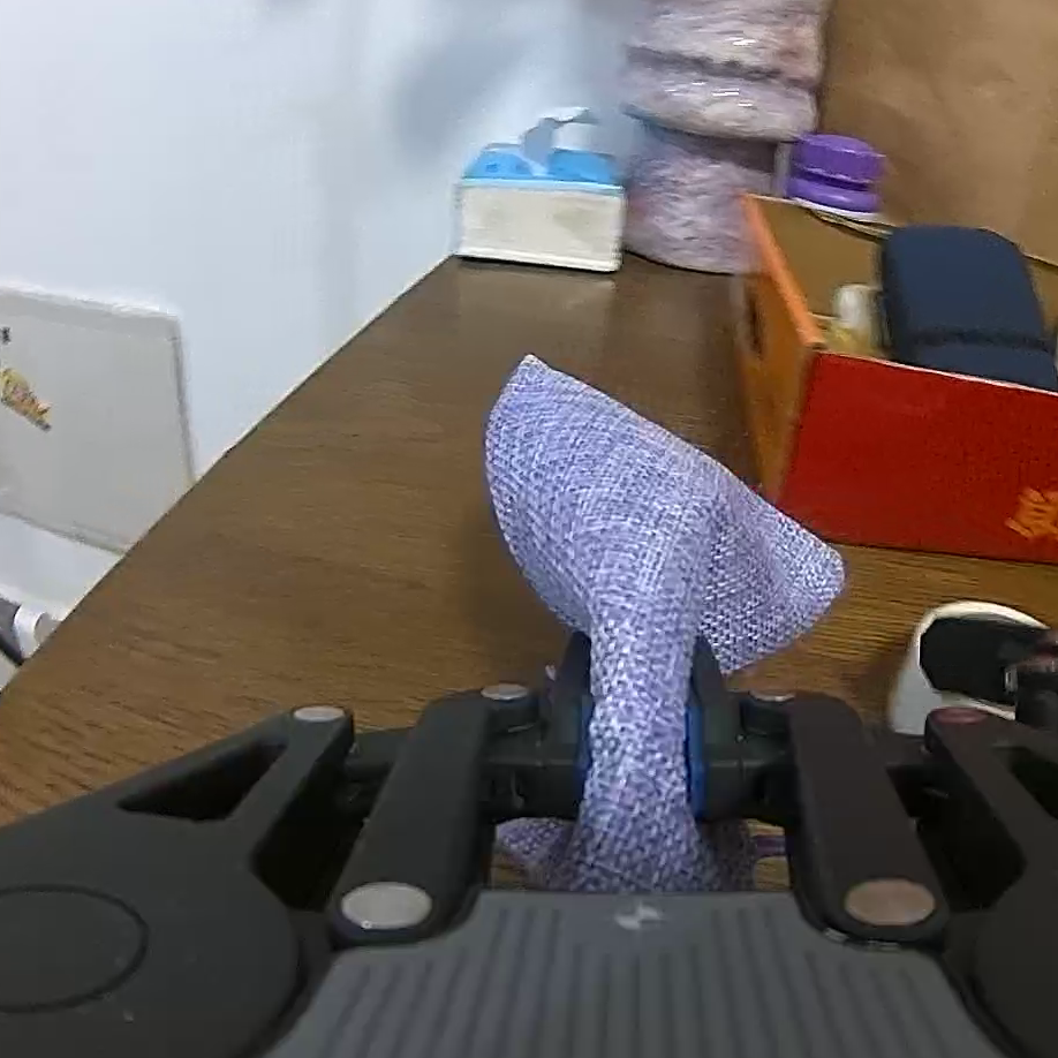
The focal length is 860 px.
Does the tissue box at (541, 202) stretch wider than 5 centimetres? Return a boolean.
True
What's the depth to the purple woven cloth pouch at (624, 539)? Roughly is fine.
15 centimetres.
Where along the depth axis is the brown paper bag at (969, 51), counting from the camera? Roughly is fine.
50 centimetres.
